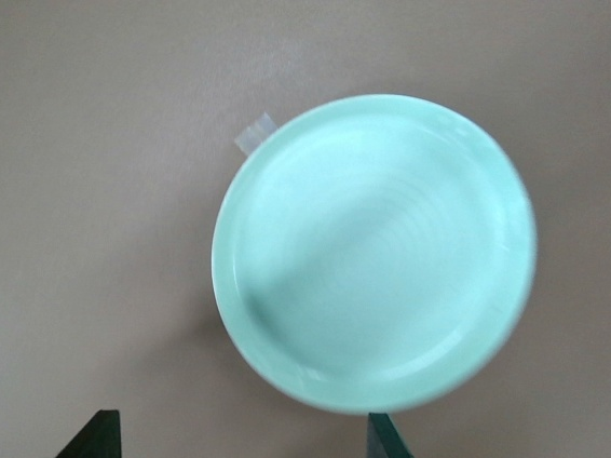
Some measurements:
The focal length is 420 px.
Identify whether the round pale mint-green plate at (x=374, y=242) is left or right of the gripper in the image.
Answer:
Right!
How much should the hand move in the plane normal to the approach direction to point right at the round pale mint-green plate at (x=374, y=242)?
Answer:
It's 70 mm to the right and 67 mm up in the gripper's frame.
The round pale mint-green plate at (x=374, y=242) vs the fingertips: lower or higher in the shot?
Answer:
In the shot, the round pale mint-green plate at (x=374, y=242) appears higher than the fingertips.
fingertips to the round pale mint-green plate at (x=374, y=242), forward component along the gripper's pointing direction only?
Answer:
The round pale mint-green plate at (x=374, y=242): 86 mm.
